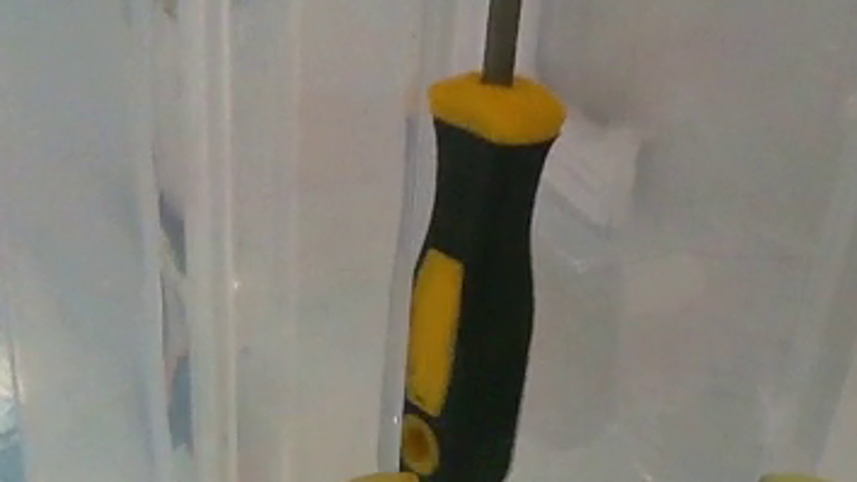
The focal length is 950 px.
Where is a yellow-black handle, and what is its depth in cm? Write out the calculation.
Location: (473, 289)
Endpoints: (412, 288), (530, 298)
Size in the image = √((530 − 412)² + (298 − 288)²) = 118 px
Physical size ≈ 1.5 cm
Distance = focal length × physical size / size in the image = 950 × 1.5 / 118 = 12.1 cm
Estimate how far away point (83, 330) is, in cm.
51.8
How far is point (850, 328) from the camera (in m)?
0.18
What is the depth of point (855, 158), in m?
0.17
